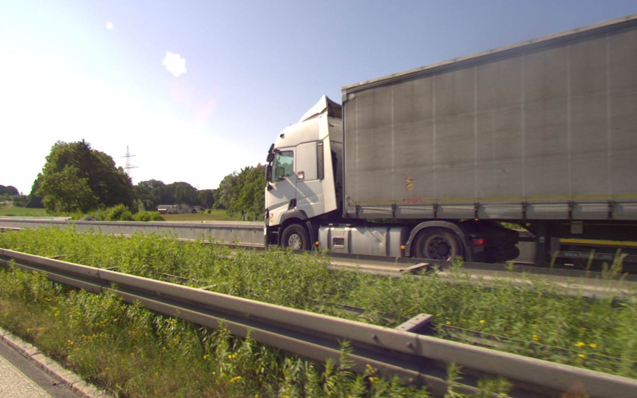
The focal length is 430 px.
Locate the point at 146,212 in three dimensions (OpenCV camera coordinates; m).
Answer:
(-16.01, 1.26, 39.56)

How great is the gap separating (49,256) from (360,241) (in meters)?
5.81

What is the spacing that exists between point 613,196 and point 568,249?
39.3 inches

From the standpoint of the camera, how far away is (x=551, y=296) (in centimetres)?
292

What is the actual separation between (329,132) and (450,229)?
349cm

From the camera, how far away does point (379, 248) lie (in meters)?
9.00

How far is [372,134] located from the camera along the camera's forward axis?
30.4ft

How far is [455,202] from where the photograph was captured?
25.9 ft

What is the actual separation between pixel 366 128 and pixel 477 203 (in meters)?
2.93

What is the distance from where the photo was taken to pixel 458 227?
10.2 metres

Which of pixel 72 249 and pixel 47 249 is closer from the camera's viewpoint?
pixel 72 249

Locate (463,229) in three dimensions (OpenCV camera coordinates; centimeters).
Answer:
(287, 59, 844)

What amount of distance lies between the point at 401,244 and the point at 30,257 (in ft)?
22.9

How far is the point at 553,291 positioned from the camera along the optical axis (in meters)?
3.31

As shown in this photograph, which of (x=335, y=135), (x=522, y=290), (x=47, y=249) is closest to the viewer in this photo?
(x=522, y=290)

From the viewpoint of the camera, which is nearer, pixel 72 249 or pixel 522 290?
pixel 522 290

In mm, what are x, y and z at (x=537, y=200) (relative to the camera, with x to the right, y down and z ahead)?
(3593, 31, 6981)

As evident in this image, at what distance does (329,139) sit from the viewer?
394 inches

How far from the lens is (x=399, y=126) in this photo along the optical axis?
28.6 ft

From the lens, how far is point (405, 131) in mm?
8624

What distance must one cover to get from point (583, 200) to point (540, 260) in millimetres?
1252

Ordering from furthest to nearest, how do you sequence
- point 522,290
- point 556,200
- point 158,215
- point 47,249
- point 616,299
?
1. point 158,215
2. point 47,249
3. point 556,200
4. point 522,290
5. point 616,299

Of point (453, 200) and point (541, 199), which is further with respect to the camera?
point (453, 200)
